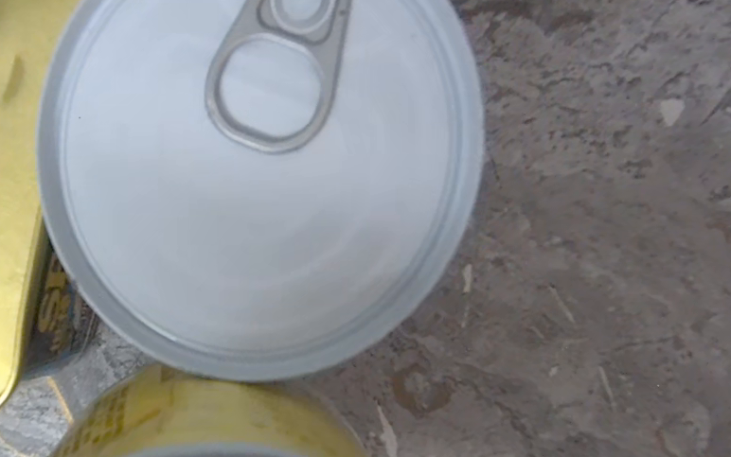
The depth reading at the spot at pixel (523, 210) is 0.173 metres.
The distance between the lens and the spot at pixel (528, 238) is 0.172 metres.
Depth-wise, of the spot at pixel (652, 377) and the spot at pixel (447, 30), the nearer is the spot at pixel (447, 30).
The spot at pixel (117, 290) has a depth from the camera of 0.104 metres.
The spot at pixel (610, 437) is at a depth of 0.172 metres.
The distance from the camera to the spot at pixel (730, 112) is 0.178 metres.
